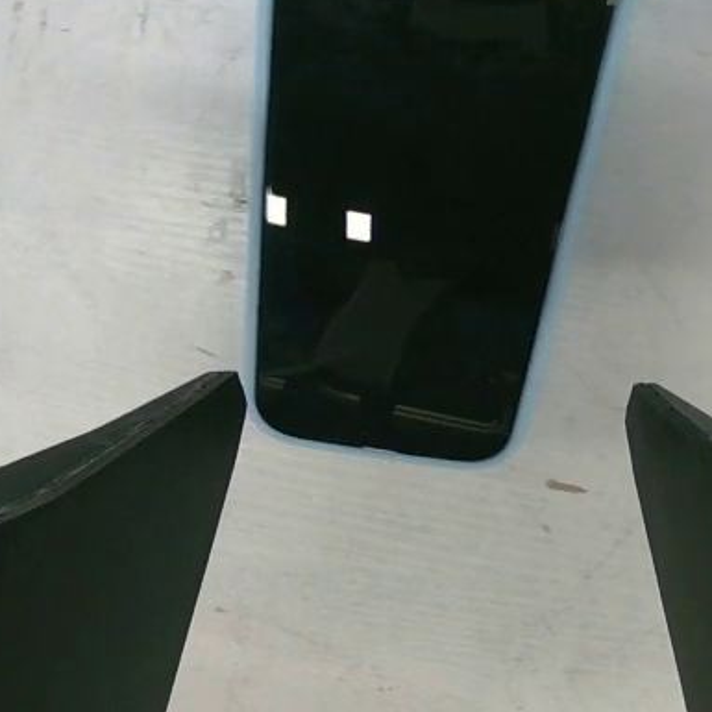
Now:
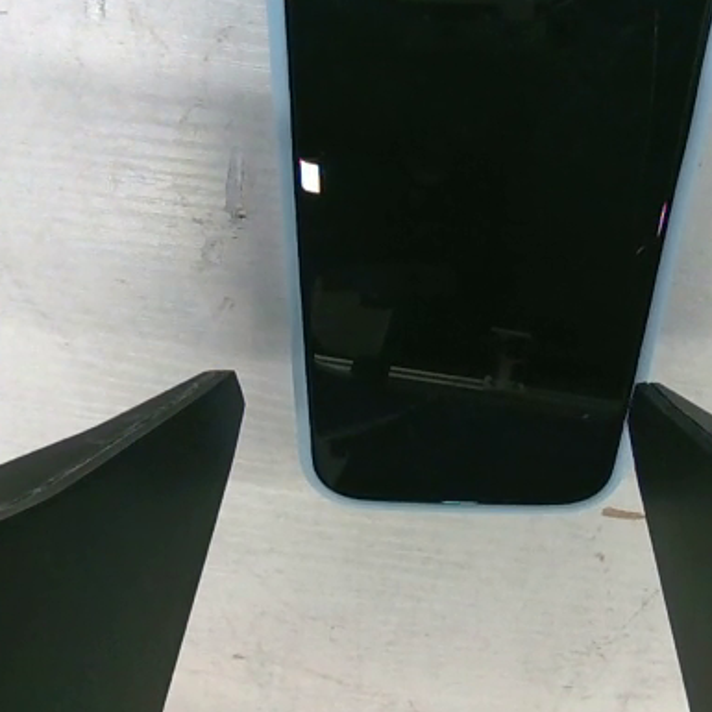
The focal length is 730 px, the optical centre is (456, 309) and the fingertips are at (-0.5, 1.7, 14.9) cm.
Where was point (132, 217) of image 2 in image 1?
[153, 198]
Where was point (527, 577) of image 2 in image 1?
[480, 545]
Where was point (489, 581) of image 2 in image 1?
[445, 547]
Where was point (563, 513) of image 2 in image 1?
[508, 478]
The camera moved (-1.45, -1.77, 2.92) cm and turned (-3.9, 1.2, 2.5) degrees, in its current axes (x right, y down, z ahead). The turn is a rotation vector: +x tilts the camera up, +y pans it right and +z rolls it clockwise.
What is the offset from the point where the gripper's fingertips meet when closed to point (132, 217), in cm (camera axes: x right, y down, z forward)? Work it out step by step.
Match in image 1: (153, 198)
Lens distortion: small
Corrected for the turn = (153, 198) rotated by (3.9, -1.2, -2.5) degrees = (125, 159)
Disparity in y = 159 - 217 = -58 px
Pixels from centre = 159 - 309 = -150 px
Depth = (focal length · move down - pixels from centre · move ahead) / disparity = (730 · (-1.77) - (-150) · 2.92) / (-58) = (-1292.1 - (-438)) / (-58) = -854.1 / (-58) = 14.7 cm
Right of the camera = (x - centre x) · depth / focal length = (132 - 456) · 14.7 / 730 = -6.5 cm
Down from the camera = (y - centre y) · depth / focal length = (217 - 309) · 14.7 / 730 = -1.9 cm
From the fingertips = (right, down, depth) - fingertips = (-6.5, -1.9, 14.7) - (-0.5, 1.7, 14.9) = (-6.0, -3.6, -0.2) cm
Would closing now pinch that exact spot? no
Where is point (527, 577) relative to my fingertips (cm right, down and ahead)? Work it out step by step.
Match in image 1: (480, 545)
Lens distortion: small
Corrected for the turn = (480, 545) rotated by (3.9, -1.2, -2.5) degrees = (473, 490)
Disparity in y = 490 - 577 = -87 px
Pixels from centre = 490 - 309 = 181 px
Depth = (focal length · move down - pixels from centre · move ahead) / disparity = (730 · (-1.77) - 181 · 2.92) / (-87) = (-1292.1 - 528.52) / (-87) = -1820.62 / (-87) = 20.9 cm
Right of the camera = (x - centre x) · depth / focal length = (527 - 456) · 20.9 / 730 = 2.0 cm
Down from the camera = (y - centre y) · depth / focal length = (577 - 309) · 20.9 / 730 = 7.7 cm
From the fingertips = (right, down, depth) - fingertips = (2.0, 7.7, 20.9) - (-0.5, 1.7, 14.9) = (2.5, 6.0, 6.0) cm
Would closing now pinch that exact spot? no
